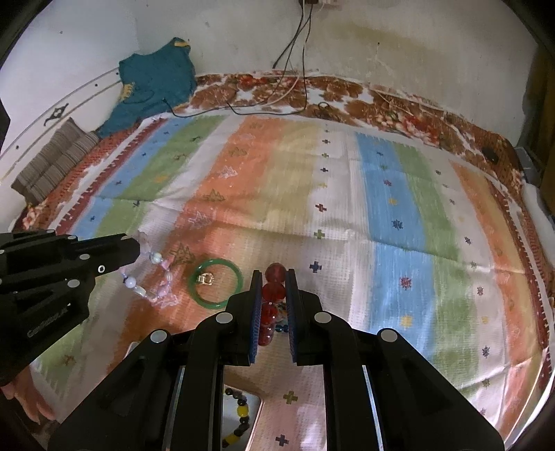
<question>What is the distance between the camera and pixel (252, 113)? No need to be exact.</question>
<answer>590mm</answer>
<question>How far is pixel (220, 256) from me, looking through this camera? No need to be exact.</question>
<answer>296mm</answer>
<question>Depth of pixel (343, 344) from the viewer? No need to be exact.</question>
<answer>63mm</answer>
